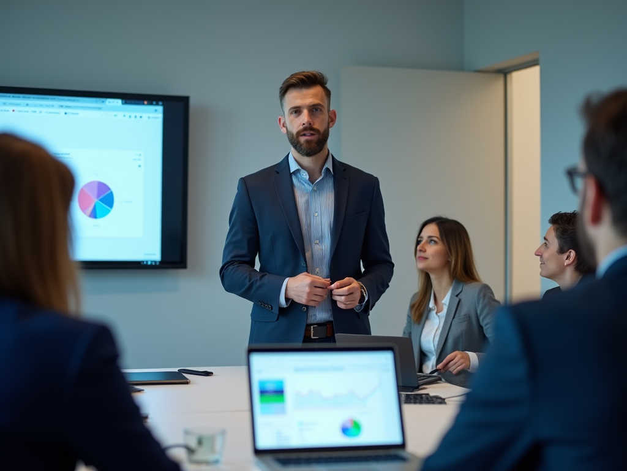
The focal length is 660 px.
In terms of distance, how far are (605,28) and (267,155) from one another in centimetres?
211

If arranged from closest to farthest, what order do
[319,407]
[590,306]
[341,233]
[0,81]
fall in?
1. [590,306]
2. [319,407]
3. [341,233]
4. [0,81]

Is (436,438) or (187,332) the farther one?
(187,332)

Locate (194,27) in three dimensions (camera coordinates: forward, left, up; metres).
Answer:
(4.25, 0.76, 1.33)

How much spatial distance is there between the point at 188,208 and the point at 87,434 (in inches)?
128

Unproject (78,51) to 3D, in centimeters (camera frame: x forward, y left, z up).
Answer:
(407, 144, 113)

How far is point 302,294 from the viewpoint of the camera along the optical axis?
2.48m

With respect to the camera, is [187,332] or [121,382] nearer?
[121,382]

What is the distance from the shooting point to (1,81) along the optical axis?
13.0 ft

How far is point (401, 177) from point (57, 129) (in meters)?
2.19

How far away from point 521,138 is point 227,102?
81.9 inches

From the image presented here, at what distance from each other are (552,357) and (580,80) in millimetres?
3258

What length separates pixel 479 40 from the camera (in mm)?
4664

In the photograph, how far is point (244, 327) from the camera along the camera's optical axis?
430 centimetres

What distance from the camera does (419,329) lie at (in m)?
3.21

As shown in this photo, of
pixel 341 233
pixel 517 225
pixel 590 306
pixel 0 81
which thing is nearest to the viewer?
pixel 590 306

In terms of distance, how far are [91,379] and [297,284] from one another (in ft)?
4.91

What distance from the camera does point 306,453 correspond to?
1.46 metres

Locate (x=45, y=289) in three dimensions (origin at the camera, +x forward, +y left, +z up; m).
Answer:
(1.11, 0.45, -0.09)

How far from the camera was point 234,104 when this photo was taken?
14.1 ft

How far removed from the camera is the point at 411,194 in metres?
4.50

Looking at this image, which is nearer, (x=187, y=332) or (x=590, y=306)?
(x=590, y=306)

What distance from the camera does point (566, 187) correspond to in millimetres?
3861
